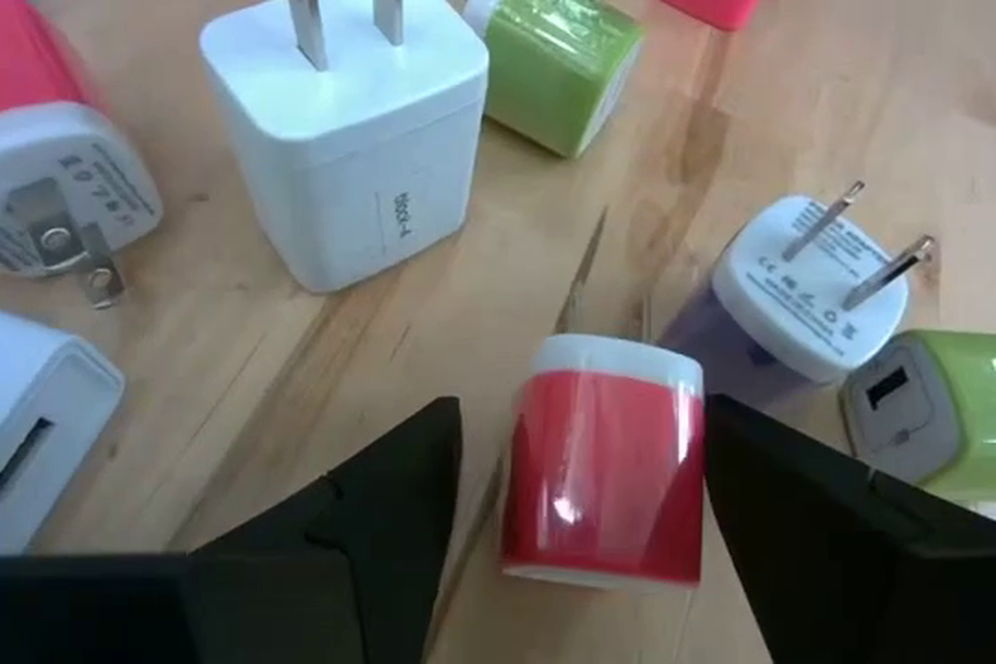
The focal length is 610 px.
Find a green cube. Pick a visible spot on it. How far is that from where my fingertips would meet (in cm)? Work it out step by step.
Where the fingertips would meet: at (598, 430), depth ≈ 10.9 cm
Green cube: at (993, 410), depth ≈ 10.2 cm
Forward = object depth - fingertip depth = 10.2 - 10.9 = -0.7 cm
Right of the fingertips ≈ 6.7 cm
Down from the fingertips ≈ -0.4 cm
Distance = √(forward² + right² + down²) = √((-0.7)² + 6.7² + (-0.4)²) = 6.7 cm
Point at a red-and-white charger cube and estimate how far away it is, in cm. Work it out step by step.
Position in the image: (605, 458)
Opposite edges: (510, 455), (702, 467)
Span in the image = √((702 - 510)² + (467 - 455)²) = 192 px
Physical span ≈ 2.9 cm
Distance = focal length × physical span / span in the image = 610 × 2.9 / 192 = 9.2 cm
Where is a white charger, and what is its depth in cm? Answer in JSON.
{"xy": [342, 133], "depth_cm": 8.7}
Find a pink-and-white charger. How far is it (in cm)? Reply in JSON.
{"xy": [34, 163], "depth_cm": 9.0}
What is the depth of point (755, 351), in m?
0.10
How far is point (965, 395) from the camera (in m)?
0.10
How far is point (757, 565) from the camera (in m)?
0.09
